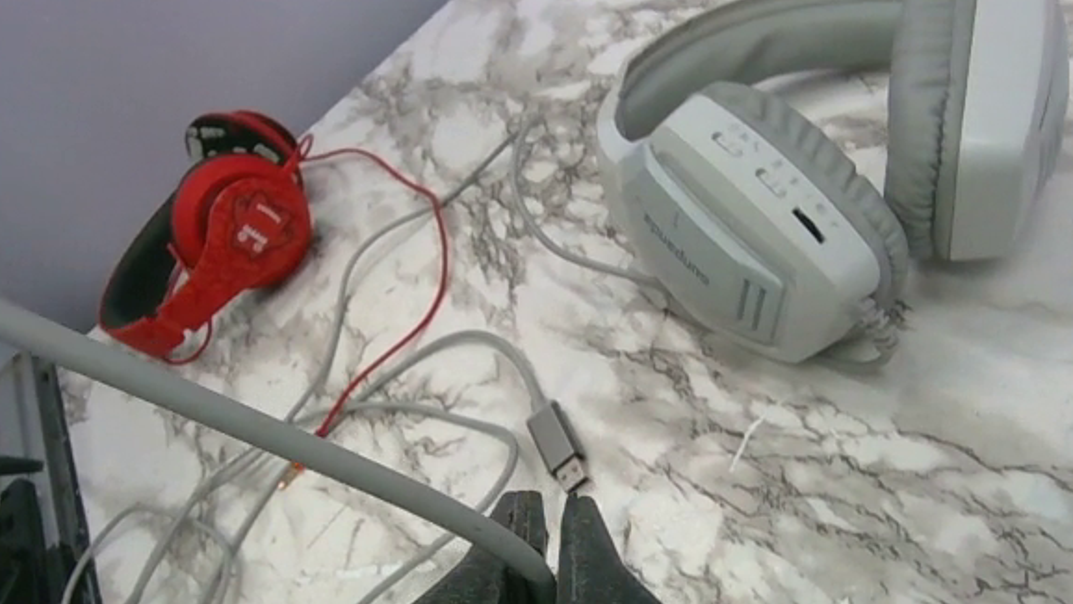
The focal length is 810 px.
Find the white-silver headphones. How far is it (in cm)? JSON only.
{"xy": [775, 244], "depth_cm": 26.8}
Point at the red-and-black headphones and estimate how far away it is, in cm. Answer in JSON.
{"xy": [229, 231], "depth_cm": 50.5}
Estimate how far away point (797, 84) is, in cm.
42.1
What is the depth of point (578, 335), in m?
0.397
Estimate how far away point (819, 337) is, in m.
0.285
